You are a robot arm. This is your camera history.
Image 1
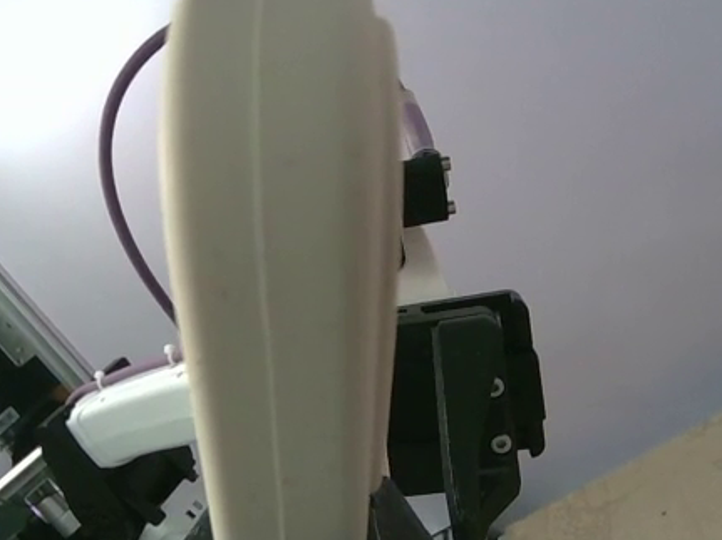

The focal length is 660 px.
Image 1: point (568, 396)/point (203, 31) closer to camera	point (203, 31)
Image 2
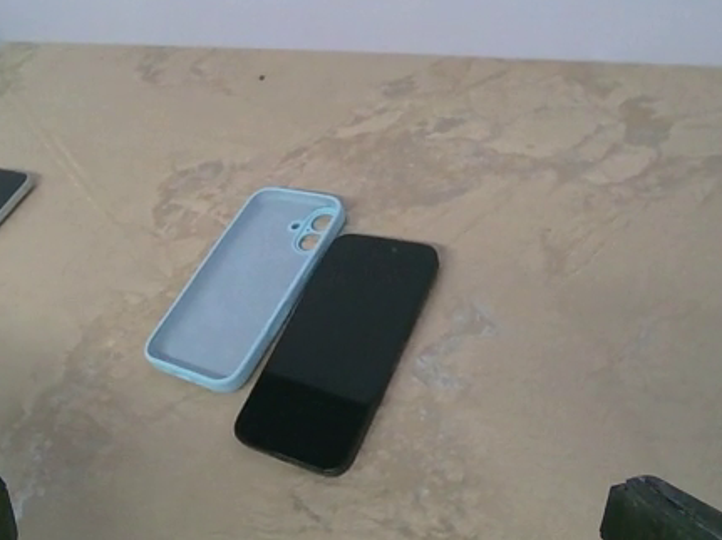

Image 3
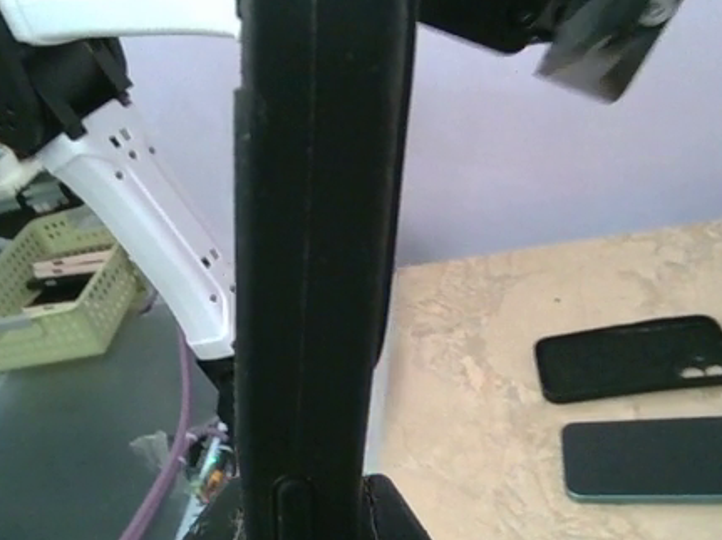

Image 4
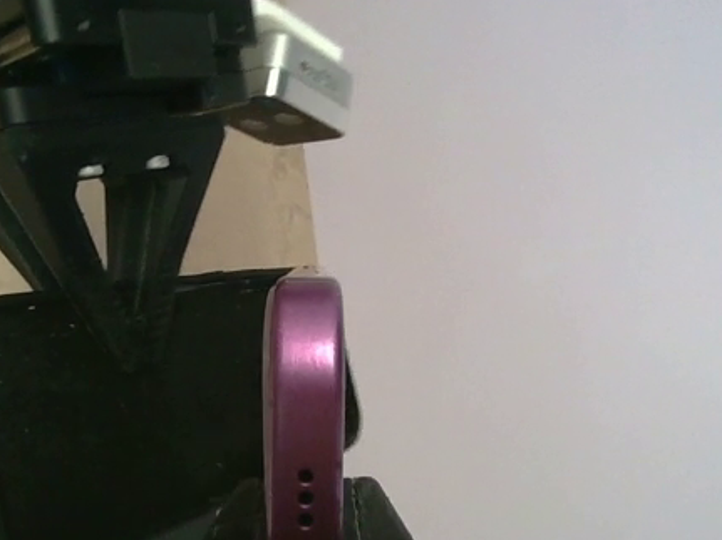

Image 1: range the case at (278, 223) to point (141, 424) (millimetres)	436
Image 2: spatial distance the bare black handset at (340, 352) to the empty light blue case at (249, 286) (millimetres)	88
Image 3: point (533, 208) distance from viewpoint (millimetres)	770
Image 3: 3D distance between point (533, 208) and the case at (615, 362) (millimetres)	248
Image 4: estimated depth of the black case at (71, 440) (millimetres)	172
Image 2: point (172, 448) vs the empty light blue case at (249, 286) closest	point (172, 448)
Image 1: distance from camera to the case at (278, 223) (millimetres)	51
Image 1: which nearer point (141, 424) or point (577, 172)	point (141, 424)
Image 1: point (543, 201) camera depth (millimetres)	718
